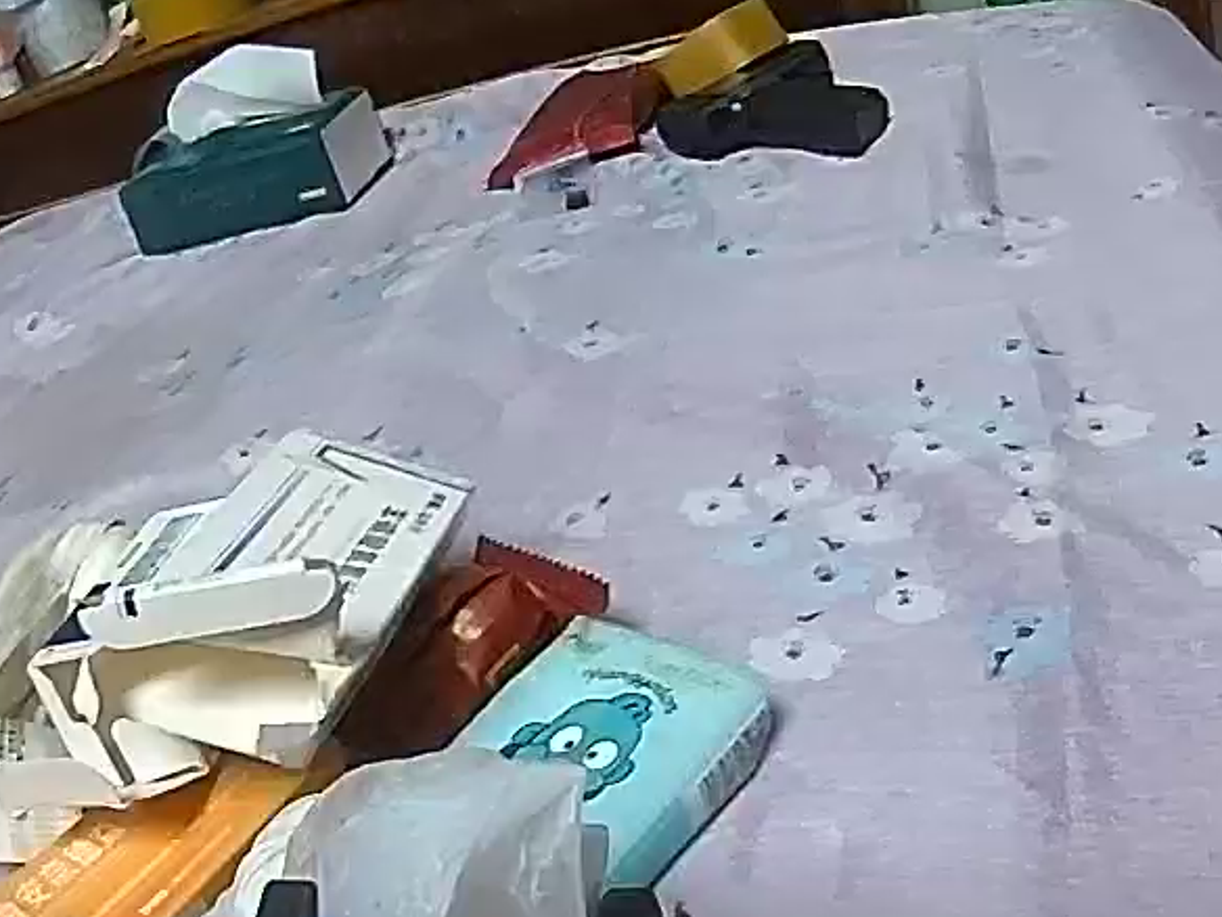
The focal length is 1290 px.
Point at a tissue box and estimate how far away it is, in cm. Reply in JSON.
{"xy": [300, 164], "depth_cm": 70.6}
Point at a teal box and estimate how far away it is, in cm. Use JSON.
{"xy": [660, 723], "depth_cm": 25.6}
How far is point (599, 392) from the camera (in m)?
0.431
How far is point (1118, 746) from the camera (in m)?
0.231
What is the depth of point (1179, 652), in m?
0.244
